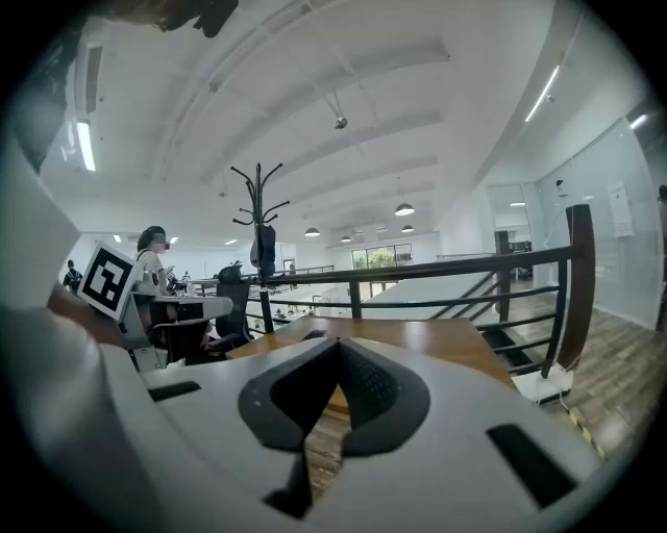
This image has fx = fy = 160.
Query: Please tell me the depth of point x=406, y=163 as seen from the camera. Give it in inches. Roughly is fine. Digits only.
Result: 154
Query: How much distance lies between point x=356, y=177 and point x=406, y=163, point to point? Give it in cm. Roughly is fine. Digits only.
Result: 160
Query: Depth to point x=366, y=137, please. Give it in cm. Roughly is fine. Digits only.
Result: 310
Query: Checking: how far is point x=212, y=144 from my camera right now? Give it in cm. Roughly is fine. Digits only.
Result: 242
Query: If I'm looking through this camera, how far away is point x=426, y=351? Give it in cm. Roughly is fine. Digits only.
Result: 48
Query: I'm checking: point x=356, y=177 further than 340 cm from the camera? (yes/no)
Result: Yes
